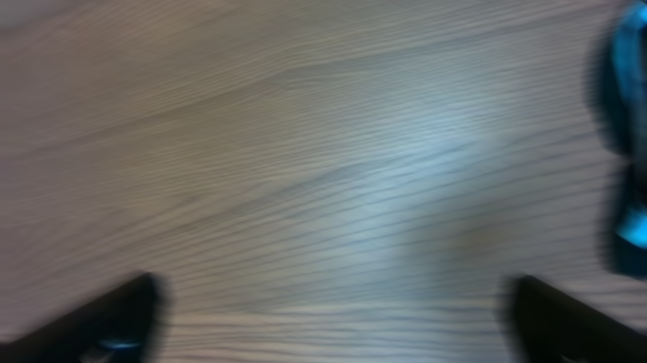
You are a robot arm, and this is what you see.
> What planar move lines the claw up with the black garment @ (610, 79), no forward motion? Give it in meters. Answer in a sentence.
Shift it 0.20 meters right and 0.01 meters up.
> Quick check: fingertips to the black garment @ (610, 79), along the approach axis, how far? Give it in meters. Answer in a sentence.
I'd say 0.20 meters.
